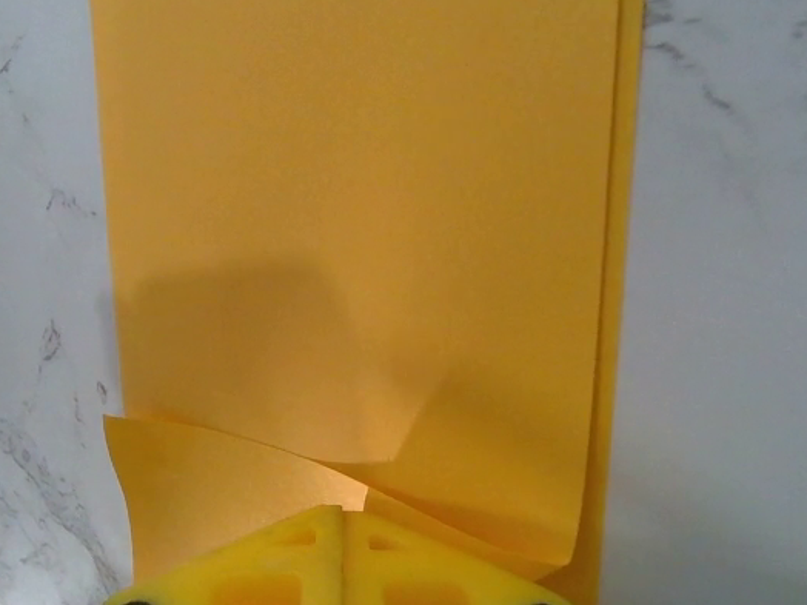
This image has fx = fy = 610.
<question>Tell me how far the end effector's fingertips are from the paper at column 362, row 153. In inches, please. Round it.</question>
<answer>2 inches.</answer>
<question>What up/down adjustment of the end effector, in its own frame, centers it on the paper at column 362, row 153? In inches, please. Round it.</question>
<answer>2 inches up.</answer>
